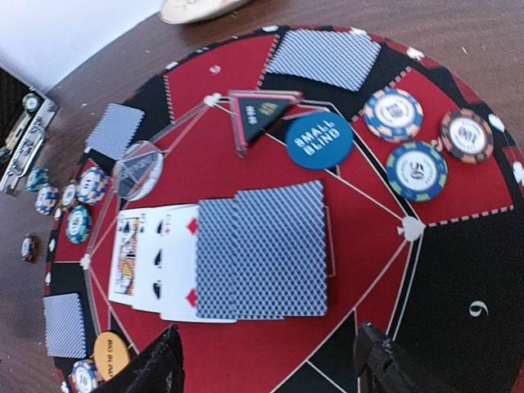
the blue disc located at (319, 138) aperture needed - 0.048 meters.
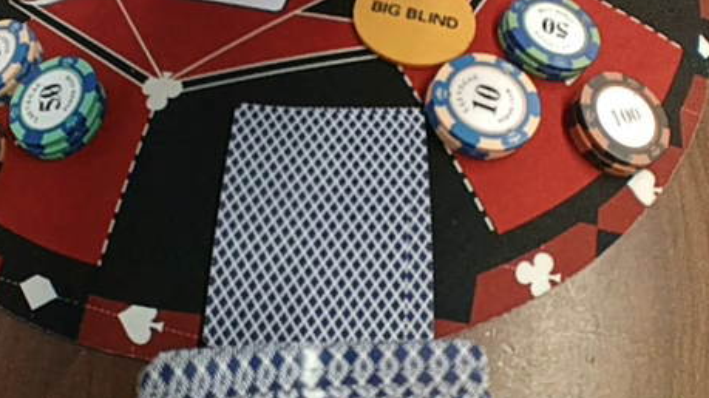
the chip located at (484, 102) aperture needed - 0.039 meters.
